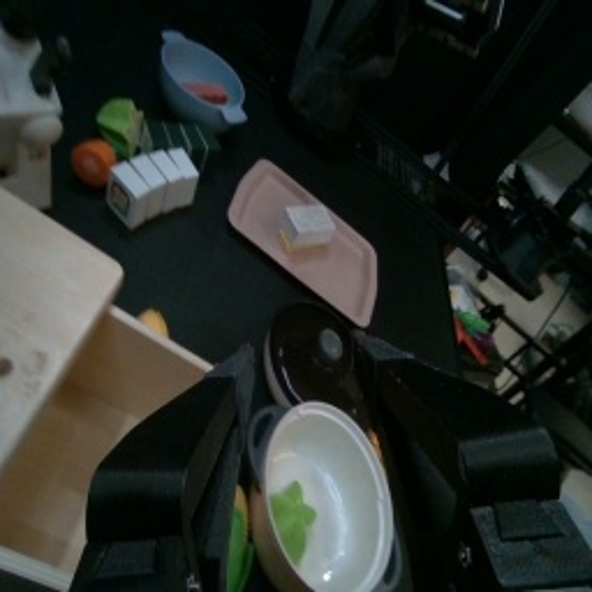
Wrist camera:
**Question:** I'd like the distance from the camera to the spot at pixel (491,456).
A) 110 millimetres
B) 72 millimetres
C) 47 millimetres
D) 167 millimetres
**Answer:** B) 72 millimetres

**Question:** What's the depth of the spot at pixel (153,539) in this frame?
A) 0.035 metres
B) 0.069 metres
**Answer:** B) 0.069 metres

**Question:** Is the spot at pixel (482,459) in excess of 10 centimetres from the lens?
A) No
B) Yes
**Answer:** A) No

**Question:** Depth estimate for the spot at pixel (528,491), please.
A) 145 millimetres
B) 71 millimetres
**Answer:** B) 71 millimetres

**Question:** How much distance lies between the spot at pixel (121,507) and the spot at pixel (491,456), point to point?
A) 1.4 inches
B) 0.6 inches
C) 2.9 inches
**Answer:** C) 2.9 inches

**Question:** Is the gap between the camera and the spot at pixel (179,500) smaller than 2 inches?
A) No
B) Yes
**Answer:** A) No

